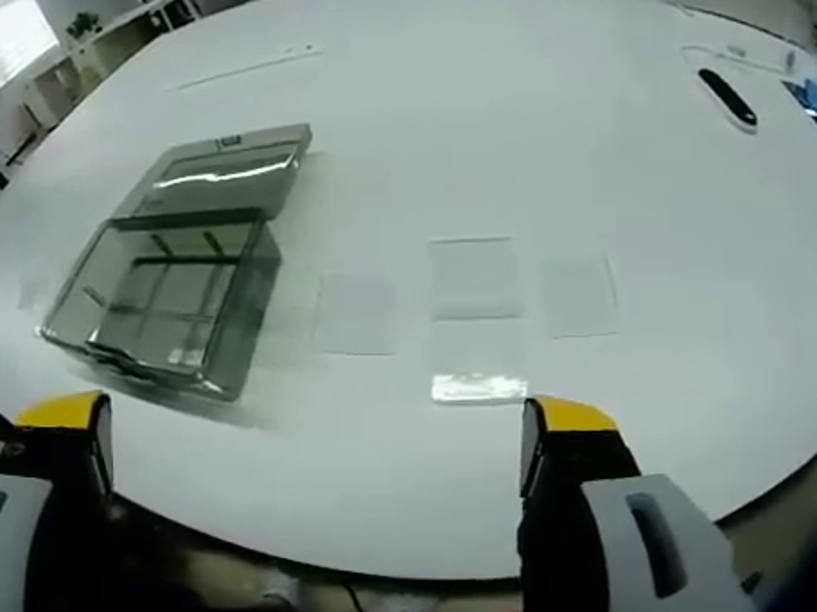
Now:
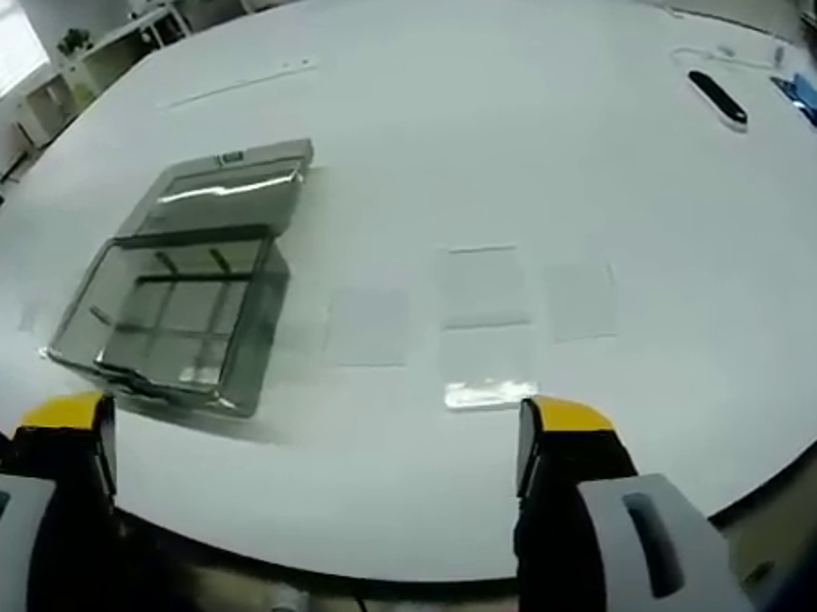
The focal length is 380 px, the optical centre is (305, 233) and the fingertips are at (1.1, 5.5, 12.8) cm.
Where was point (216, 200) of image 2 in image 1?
[209, 185]
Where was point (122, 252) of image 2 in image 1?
[119, 233]
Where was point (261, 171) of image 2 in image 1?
[258, 155]
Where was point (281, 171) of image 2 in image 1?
[277, 155]
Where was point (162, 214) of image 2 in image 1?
[158, 197]
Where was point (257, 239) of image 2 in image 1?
[248, 222]
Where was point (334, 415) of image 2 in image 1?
[319, 402]
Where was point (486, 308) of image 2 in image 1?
[478, 300]
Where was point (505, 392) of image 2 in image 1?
[494, 387]
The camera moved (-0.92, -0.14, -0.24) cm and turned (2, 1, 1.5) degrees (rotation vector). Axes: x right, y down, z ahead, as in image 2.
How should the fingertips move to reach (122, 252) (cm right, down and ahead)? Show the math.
Match in image 1: (119, 233)
Lens distortion: too large to triangulate
Depth by eye ≈ 29.8 cm
Right of the camera ≈ -15.6 cm
Down from the camera ≈ 1.6 cm
Offset = (right, down, depth) - fingertips = (-15.6, 1.6, 29.8) - (1.1, 5.5, 12.8) = (-16.7, -3.9, 17.0) cm
Between the fingers? no
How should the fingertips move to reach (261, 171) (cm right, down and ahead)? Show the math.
Match in image 1: (258, 155)
Lens distortion: small
With the camera's turn undone = (258, 155) rotated by (-2, -1, -1.5) degrees = (250, 170)
Disparity in x = 250 - 261 = -11 px
Pixels from centre = 250 - 305 = -55 px
Depth = (focal length · move right - pixels from centre · move ahead) / disparity = (380 · (-0.92) - (-55) · (-0.24)) / (-11) = (-349.6 - 13.2) / (-11) = -362.8 / (-11) = 33.0 cm
Right of the camera = (x - centre x) · depth / focal length = (261 - 305) · 33.0 / 380 = -3.8 cm
Down from the camera = (y - centre y) · depth / focal length = (171 - 233) · 33.0 / 380 = -5.4 cm
Offset = (right, down, depth) - fingertips = (-3.8, -5.4, 33.0) - (1.1, 5.5, 12.8) = (-4.9, -10.9, 20.2) cm
Between the fingers? no
